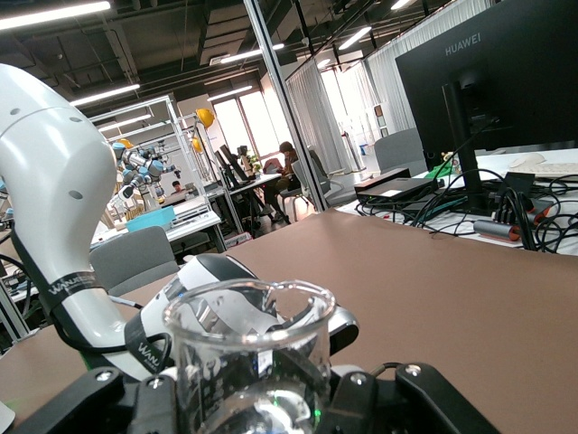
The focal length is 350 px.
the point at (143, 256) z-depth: 205.8 cm
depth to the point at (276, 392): 11.0 cm
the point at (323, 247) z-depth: 100.2 cm
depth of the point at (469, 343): 44.9 cm
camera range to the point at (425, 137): 111.1 cm
